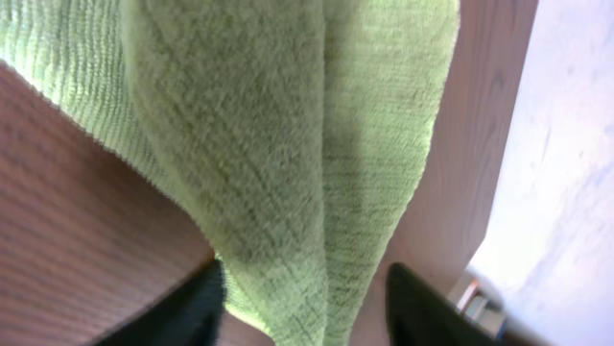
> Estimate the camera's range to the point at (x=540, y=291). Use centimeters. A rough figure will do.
The camera is 79 centimeters from the point at (x=540, y=291).
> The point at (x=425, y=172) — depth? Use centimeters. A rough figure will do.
I'd say 31 centimeters.
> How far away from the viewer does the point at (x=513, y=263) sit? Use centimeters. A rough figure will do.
Its depth is about 78 centimeters.
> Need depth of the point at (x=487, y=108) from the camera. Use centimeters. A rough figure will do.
The depth is 38 centimeters.
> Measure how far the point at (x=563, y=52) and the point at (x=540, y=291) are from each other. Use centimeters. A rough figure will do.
Just about 68 centimeters.
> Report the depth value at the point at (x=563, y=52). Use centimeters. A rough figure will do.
38 centimeters from the camera.
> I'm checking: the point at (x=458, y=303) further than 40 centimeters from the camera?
yep
